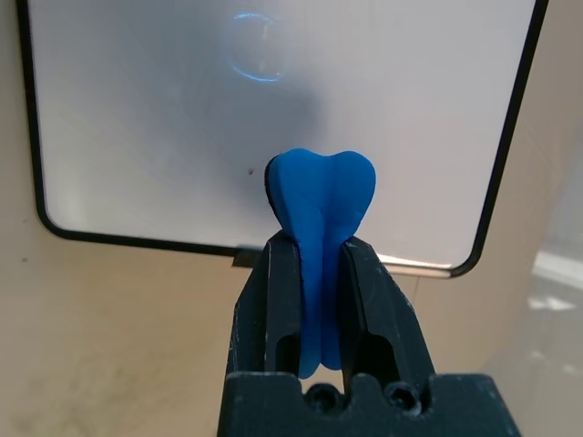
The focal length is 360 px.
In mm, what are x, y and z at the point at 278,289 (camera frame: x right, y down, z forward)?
(-2, 18, 91)

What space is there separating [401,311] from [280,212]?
0.043 metres

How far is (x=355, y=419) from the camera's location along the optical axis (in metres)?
0.058

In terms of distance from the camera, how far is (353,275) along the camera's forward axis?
0.098m

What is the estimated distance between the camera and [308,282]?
0.110 metres

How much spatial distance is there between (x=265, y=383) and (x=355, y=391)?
16 mm

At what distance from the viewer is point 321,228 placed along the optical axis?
0.108 metres

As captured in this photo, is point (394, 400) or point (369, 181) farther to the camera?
point (369, 181)

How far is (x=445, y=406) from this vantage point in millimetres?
62

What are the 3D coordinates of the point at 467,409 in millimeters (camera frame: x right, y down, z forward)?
(32, 34, 62)

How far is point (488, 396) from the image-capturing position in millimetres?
65

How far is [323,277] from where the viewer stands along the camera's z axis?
11.1 cm

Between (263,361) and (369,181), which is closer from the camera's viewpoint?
(263,361)

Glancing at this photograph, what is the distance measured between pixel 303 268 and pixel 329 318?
0.063 feet

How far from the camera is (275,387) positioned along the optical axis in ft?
0.205

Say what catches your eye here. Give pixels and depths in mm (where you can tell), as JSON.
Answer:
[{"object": "faint bluish ring", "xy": [258, 59]}, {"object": "eraser", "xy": [321, 205], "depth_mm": 107}]

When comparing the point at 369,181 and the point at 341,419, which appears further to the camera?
the point at 369,181

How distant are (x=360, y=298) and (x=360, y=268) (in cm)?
1.0
